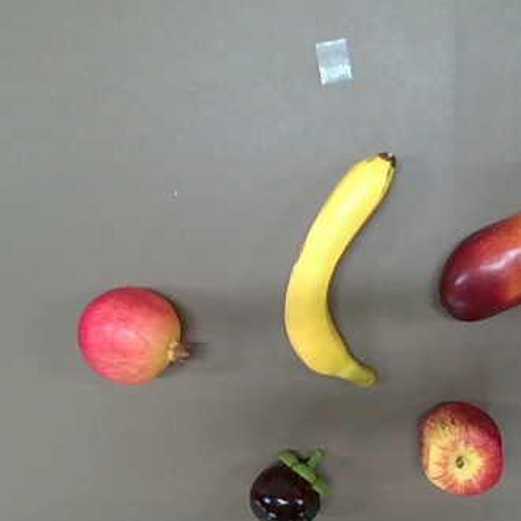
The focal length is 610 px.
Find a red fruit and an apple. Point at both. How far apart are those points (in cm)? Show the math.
Red fruit: pixel (128, 335), depth ~ 46.1 cm
Apple: pixel (463, 449), depth ~ 48.4 cm
Gap in the image plane ~ 27.2 cm
Depth gap = 48.4 - 46.1 = 2.3 cm
Straight-line distance = sqrt(gap in the image plane**2 + depth gap**2) = sqrt(27.2**2 + 2.3**2) = 27.3 cm
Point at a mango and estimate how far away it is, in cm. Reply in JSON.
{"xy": [510, 259], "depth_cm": 44.7}
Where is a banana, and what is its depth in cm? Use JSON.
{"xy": [329, 272], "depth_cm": 47.7}
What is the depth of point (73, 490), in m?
0.578
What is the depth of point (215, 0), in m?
0.457
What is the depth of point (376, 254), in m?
0.505
